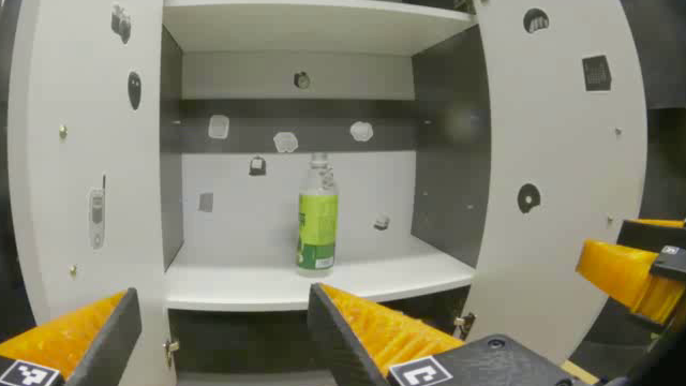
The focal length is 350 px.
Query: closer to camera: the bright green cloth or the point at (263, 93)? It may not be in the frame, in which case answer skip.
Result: skip
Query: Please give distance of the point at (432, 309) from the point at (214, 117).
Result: 57.4 cm
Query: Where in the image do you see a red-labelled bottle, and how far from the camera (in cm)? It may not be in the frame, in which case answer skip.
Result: skip
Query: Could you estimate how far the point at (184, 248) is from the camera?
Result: 57.1 cm
